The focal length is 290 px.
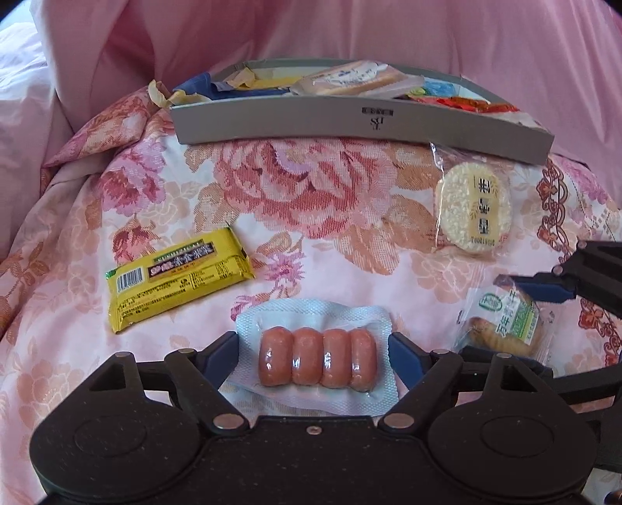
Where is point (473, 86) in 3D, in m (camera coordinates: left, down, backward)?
(-0.236, -0.269, -0.321)

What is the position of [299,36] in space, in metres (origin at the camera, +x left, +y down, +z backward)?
(0.024, -0.366, -0.354)

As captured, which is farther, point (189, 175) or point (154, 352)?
point (189, 175)

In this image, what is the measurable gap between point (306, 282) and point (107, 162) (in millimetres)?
252

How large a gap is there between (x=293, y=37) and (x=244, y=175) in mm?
317

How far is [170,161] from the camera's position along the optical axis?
0.733ft

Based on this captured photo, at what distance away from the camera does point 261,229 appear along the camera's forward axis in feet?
0.734

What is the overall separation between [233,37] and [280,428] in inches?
20.65

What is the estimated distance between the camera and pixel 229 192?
0.741 ft

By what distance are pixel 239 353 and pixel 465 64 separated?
53.8 cm

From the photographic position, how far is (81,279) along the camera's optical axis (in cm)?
19.0

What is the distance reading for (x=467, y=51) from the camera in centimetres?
34.3

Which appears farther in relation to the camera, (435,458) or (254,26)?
(254,26)

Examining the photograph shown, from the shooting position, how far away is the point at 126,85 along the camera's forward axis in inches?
10.14

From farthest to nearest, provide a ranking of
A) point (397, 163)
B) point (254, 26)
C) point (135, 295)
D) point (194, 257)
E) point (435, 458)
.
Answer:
1. point (254, 26)
2. point (397, 163)
3. point (194, 257)
4. point (135, 295)
5. point (435, 458)

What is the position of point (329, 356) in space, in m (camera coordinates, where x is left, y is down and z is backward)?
(-0.007, 0.043, -0.136)

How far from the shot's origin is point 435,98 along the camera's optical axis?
0.259 m

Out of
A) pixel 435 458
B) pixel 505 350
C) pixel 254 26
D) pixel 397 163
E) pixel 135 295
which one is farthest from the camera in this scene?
pixel 254 26

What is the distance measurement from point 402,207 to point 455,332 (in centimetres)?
11.3

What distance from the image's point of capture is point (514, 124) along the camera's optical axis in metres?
0.183

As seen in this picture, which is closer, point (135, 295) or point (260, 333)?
point (260, 333)

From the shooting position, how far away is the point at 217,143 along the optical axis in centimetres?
22.3

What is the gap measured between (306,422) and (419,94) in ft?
1.385
